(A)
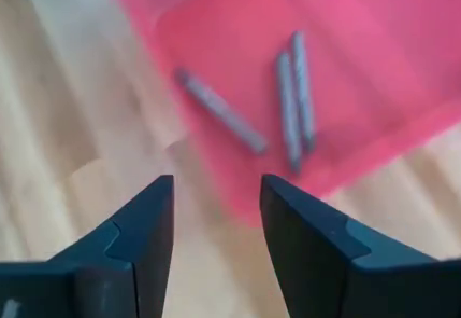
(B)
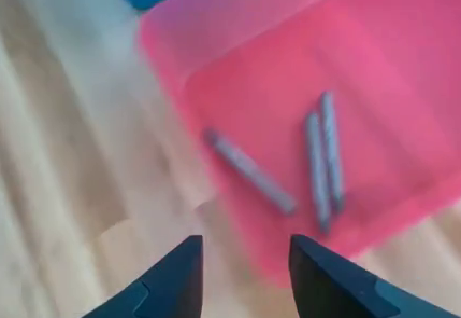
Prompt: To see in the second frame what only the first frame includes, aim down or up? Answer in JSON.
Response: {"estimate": "down"}

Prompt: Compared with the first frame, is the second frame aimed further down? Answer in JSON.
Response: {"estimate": "no"}

